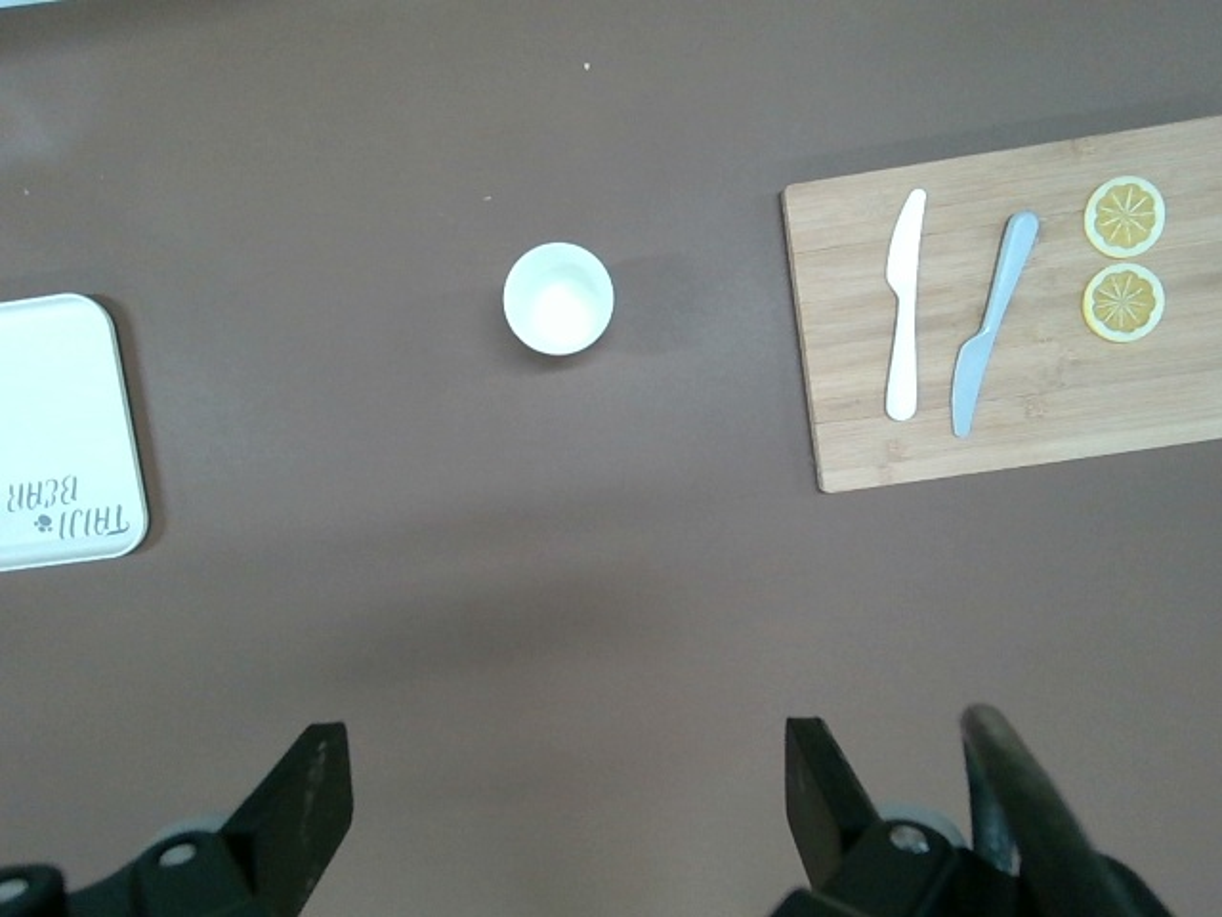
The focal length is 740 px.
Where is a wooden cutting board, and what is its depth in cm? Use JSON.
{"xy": [1066, 392], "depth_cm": 56.2}
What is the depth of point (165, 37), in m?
0.586
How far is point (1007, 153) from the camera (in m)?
0.550
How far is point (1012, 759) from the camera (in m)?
0.115
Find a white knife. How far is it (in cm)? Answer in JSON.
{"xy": [905, 239], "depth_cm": 55.8}
